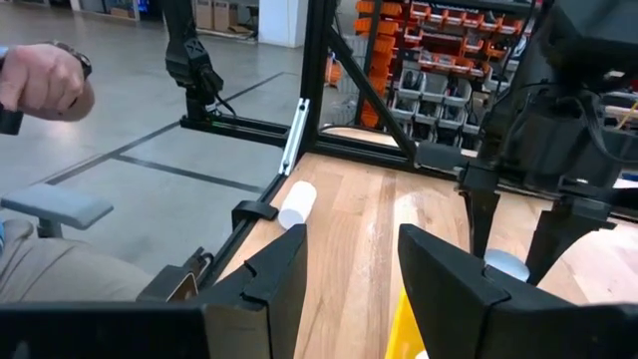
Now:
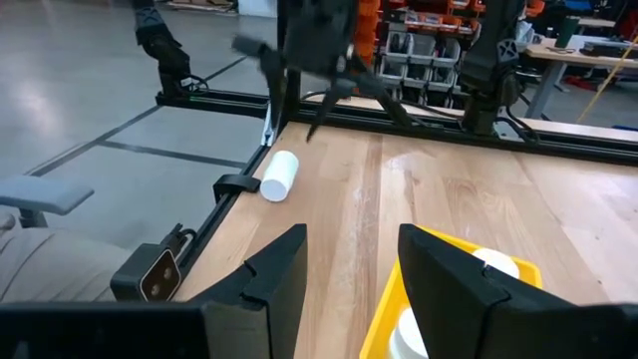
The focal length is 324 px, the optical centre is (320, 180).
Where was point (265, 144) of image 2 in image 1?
[283, 172]
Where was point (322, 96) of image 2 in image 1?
[339, 129]
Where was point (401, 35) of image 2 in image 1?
[414, 73]
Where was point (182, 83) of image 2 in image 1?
[207, 108]
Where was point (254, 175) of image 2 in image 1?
[272, 202]
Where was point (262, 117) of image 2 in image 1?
[281, 146]
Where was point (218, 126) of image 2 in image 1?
[230, 147]
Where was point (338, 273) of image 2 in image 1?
[351, 308]
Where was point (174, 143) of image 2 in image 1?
[186, 161]
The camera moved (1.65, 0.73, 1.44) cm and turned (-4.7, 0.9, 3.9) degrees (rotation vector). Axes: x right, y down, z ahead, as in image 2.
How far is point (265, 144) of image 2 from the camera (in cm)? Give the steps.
Match in image 1: (283, 172)
Lens distortion: small
With the camera's turn undone = (283, 172) rotated by (4.7, -0.9, -3.9) degrees = (276, 148)
Parallax in x = 276 − 265 = 11 px
Pixels from centre = 276 − 320 = -44 px
Depth = (focal length × move right − pixels from centre × move ahead) ÷ parallax = (324 × 1.65 − (-44) × 1.44) ÷ 11 = (534.6 − (-63.36)) ÷ 11 = 597.96 ÷ 11 = 54.4 cm
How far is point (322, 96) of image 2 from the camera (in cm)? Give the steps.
Match in image 1: (339, 129)
Lens distortion: small
With the camera's turn undone = (339, 129) rotated by (4.7, -0.9, -3.9) degrees = (330, 100)
Parallax in x = 330 − 322 = 8 px, too small to triangulate
Depth ≈ 73.8 cm
